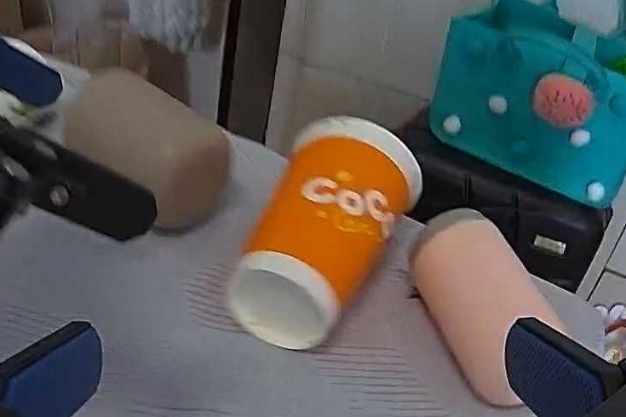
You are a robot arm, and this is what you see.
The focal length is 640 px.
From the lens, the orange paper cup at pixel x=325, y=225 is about thirty-four centimetres away.
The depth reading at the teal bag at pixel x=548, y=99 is seventy-five centimetres.
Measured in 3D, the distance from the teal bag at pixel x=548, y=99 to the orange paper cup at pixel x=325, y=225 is fifty-three centimetres.
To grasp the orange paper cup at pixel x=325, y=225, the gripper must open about seven centimetres.
